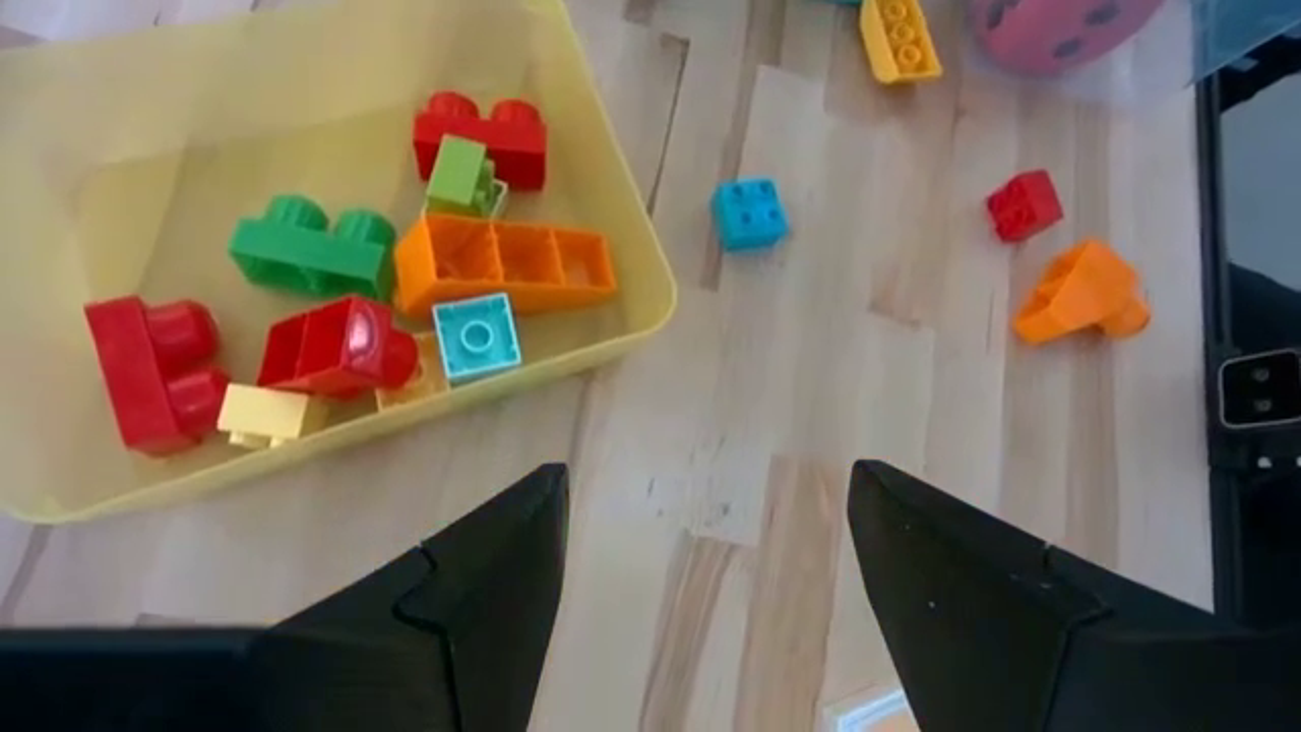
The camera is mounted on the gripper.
How about the green block at (295, 257), does it exceed 2 centimetres across? Yes or no? -> yes
Tell me how long the green block at (295, 257) is, end to end. In cm, please. -> 6.7
Hey, which is nearer the camera, the orange toy at (1086, 295) or the green block at (295, 257)? -> green block
Along its longest axis, how long is the red block at (155, 342)? In cm, please. -> 6.2
The yellow bin — depth? In cm, please. -> 31.4
